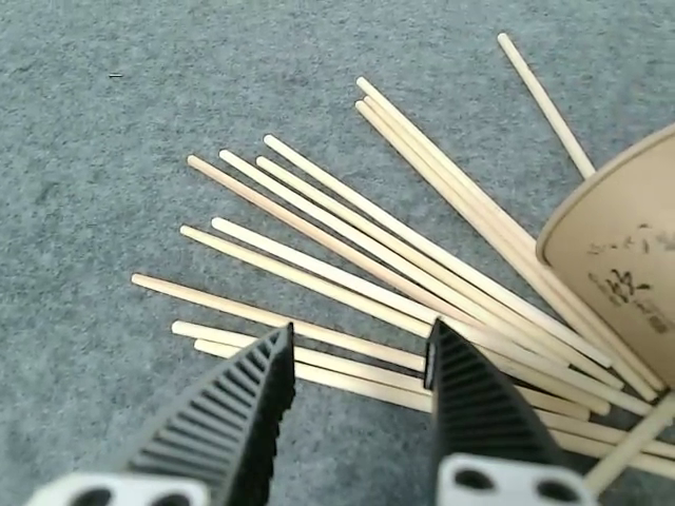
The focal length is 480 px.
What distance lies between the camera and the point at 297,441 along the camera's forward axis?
0.172 metres

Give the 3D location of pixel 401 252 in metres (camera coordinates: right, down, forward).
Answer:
(0.028, 0.000, 0.207)

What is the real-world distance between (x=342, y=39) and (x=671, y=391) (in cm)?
25.5

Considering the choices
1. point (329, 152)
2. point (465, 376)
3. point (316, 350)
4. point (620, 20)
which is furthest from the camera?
point (620, 20)

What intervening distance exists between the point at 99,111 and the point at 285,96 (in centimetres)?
11.5

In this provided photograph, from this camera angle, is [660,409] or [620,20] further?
[620,20]

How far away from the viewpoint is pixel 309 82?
282mm

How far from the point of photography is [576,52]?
27.0cm

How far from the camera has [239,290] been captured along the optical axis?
210mm

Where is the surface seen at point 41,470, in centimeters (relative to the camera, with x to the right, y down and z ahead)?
(-10.9, 8.1, 17.6)

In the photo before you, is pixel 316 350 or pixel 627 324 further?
pixel 316 350

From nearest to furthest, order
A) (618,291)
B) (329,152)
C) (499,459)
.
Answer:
(499,459), (618,291), (329,152)

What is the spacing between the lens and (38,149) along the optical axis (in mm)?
277

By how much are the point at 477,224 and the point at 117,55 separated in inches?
10.45

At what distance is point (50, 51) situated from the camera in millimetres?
333

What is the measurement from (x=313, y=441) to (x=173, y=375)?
0.208 feet

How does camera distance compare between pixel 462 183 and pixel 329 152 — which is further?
pixel 329 152

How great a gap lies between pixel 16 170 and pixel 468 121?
0.825ft

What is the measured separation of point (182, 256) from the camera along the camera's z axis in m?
0.224

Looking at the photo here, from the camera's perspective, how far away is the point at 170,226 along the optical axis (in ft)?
0.770

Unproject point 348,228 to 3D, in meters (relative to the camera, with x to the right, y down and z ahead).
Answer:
(0.006, -0.011, 0.218)

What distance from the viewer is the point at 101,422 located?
0.604ft

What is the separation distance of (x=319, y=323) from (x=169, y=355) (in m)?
0.063
